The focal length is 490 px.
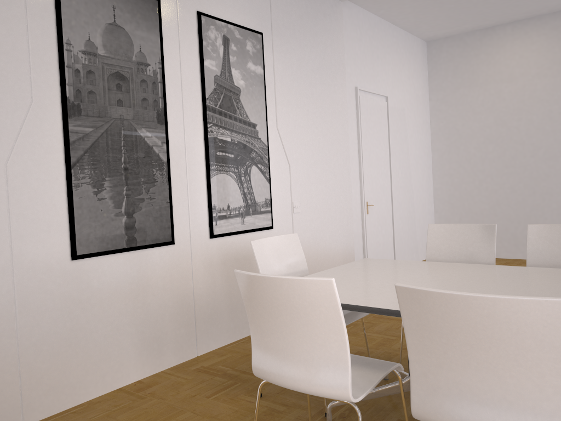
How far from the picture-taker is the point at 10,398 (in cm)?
264

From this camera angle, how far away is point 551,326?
128cm

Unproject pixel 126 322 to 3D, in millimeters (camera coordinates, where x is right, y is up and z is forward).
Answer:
(-1020, -811, 3224)

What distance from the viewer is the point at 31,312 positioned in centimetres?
274

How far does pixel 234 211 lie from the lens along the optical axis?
4028 millimetres

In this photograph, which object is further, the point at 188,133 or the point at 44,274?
the point at 188,133

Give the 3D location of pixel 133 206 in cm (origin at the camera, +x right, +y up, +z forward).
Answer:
(-99, -4, 327)

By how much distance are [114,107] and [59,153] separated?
0.49 metres

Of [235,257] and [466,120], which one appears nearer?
[235,257]

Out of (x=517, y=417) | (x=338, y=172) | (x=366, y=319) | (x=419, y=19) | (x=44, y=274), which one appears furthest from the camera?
(x=419, y=19)

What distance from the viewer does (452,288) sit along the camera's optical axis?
2340 millimetres

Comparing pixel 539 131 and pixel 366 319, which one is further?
pixel 539 131

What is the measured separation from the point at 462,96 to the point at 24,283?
685cm

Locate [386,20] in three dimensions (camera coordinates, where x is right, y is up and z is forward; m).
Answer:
(1.48, 2.51, 6.78)

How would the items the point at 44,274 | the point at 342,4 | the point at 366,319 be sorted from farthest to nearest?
the point at 342,4
the point at 366,319
the point at 44,274

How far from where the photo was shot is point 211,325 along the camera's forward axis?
3.82 metres

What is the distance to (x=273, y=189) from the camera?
176 inches

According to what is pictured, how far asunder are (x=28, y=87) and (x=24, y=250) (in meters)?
0.92

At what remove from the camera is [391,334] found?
3.99 meters

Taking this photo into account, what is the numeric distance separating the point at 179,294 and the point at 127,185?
0.90m

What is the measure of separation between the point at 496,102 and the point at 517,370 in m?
6.78

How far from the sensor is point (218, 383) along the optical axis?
316 centimetres

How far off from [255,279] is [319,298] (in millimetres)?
275
